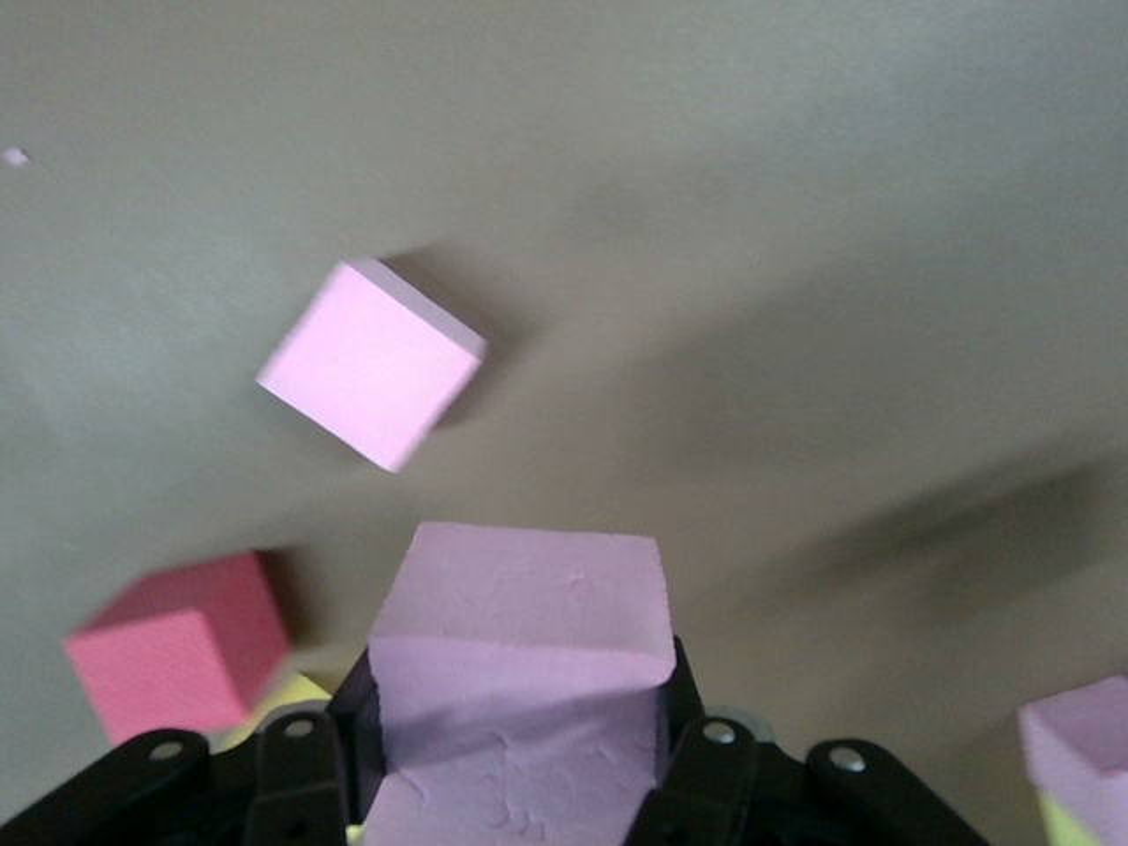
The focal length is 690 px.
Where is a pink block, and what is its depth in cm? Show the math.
Position in the image: (374, 362)
Opposite edges: (305, 313), (442, 411)
Size in pixels = √((442 - 305)² + (411 - 313)²) = 168 px
Real size ≈ 6.4 cm
Depth = focal length × real size / size in pixels = 690 × 6.4 / 168 = 26.3 cm
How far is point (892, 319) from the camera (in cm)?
33.9
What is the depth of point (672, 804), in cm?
8.9
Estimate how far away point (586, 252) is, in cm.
31.9
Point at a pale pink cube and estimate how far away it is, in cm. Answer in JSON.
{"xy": [1076, 730], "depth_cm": 38.6}
